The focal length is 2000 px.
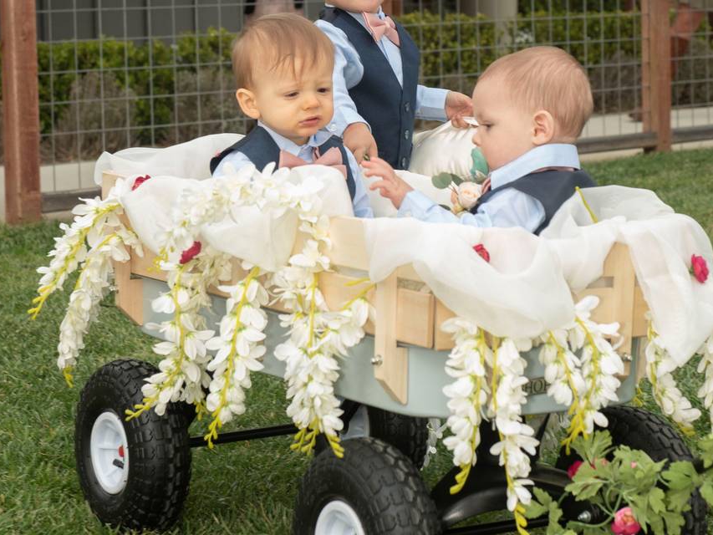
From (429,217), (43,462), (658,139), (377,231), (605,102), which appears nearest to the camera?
(377,231)

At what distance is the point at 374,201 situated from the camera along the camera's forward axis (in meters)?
4.77

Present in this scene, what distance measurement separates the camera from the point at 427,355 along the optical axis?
3.34m

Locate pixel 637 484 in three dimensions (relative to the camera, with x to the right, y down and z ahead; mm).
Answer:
(466, 360, 3321)

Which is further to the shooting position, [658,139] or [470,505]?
[658,139]

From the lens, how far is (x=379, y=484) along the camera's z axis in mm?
3392

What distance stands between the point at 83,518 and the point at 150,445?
0.39m

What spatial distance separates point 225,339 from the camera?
3.59 metres

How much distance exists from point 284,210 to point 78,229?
0.92 metres

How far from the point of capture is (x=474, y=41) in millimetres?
15562

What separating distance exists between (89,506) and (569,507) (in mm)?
1256

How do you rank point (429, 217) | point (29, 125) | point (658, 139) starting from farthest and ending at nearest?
point (658, 139)
point (29, 125)
point (429, 217)

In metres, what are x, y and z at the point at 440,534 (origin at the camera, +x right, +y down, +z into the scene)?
(0.14, 0.46, 3.45)

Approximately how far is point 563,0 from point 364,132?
49.1ft

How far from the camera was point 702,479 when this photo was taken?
3211mm

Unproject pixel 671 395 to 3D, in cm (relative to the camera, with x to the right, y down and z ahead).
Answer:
(56, 23, 356)

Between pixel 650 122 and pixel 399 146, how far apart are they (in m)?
7.36

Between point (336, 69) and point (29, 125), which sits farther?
point (29, 125)

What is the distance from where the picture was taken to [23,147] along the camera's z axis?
929 centimetres

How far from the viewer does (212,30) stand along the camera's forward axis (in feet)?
44.9

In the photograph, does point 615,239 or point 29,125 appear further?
point 29,125

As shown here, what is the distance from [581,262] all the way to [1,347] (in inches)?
142

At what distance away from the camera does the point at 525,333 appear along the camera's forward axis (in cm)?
313
